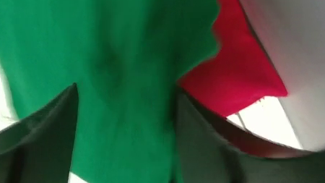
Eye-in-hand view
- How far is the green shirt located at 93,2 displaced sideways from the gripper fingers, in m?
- 0.018 m to the left.
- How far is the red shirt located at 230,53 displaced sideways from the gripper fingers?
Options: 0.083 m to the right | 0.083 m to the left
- 0.083 m to the right
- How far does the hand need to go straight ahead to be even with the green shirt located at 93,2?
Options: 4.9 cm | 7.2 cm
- 4.9 cm
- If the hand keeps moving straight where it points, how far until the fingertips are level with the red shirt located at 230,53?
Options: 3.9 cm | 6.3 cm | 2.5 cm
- 6.3 cm
